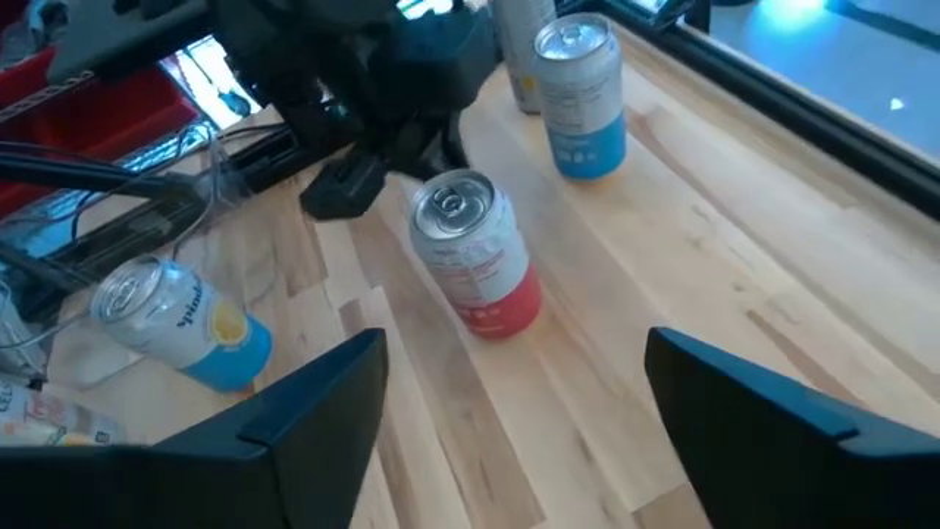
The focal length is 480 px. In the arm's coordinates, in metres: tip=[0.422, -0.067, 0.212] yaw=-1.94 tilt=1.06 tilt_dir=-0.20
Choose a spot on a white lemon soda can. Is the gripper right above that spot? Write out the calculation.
White lemon soda can: pixel (162, 310)
Spot straight below the gripper: (610, 523)
Error right in the image ≈ -0.268 m
Error up in the image ≈ 0.124 m
Image right, in the arm's axes = (cos(yaw), sin(yaw)) = (cos(-1.94), sin(-1.94)) = (-0.361, -0.933)
Image up, in the arm's axes = (-sin(yaw), cos(yaw)) = (0.933, -0.361)
Move = error right × image right + error up × image up = -0.268 × (-0.361, -0.933) + 0.124 × (0.933, -0.361) = (0.212, 0.205) m
Target = tip + move = (0.422, -0.067) + (0.212, 0.205) = (0.634, 0.138) m
Length of the move = √(0.212² + 0.205²) = 0.295 m
Lined up (within 0.02 m)? 0.295 ≥ 0.02, so no
